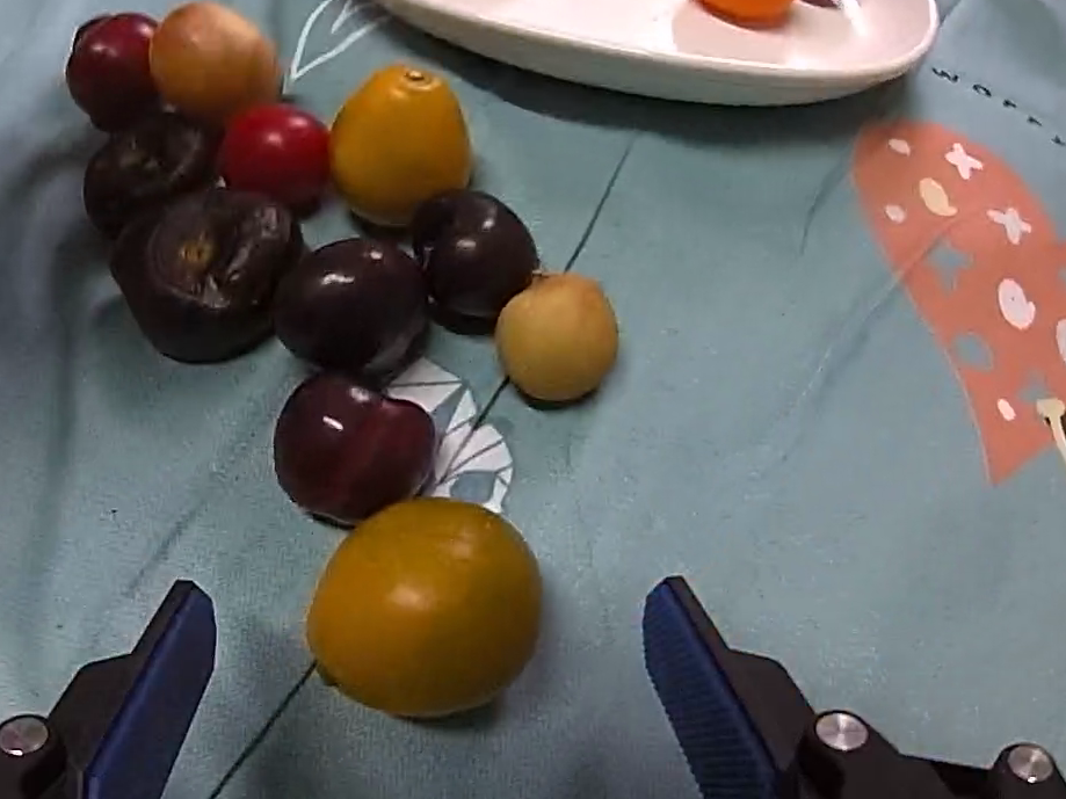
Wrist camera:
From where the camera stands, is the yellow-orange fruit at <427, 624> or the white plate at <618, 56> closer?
The yellow-orange fruit.
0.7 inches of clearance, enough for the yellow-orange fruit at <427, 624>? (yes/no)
No.
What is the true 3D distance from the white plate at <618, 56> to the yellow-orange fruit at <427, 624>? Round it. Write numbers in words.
Six inches.
